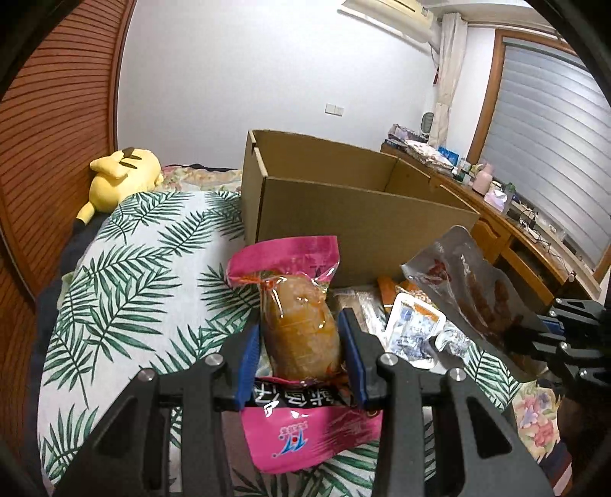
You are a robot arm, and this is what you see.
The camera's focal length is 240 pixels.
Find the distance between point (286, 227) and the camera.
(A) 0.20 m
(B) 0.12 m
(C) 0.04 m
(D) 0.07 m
A
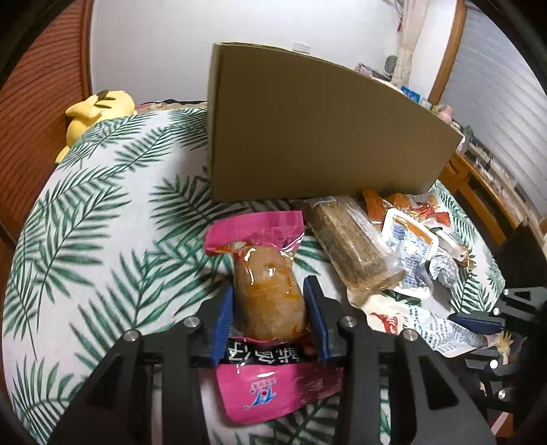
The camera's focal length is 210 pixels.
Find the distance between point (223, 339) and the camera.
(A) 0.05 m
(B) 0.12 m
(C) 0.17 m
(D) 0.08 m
D
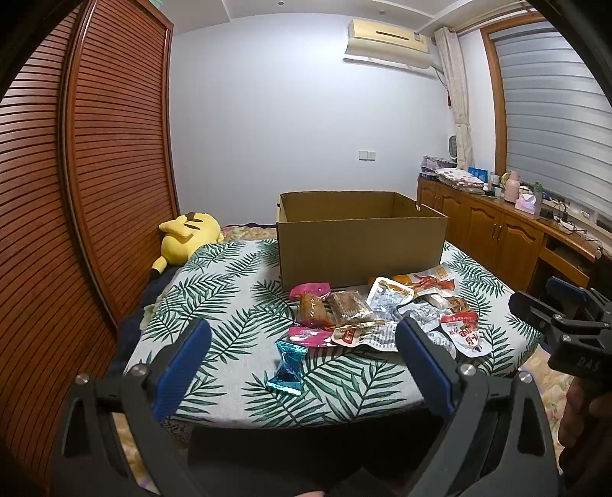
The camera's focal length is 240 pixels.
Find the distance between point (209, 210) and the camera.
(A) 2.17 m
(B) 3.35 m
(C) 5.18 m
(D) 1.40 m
A
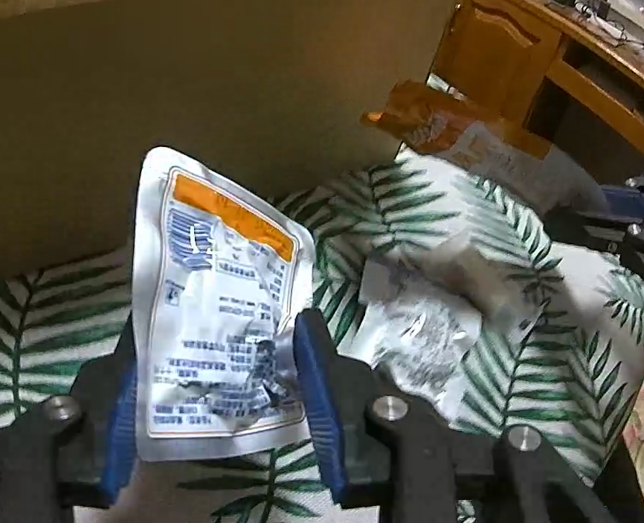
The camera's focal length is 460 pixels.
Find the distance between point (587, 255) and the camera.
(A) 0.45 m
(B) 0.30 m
B
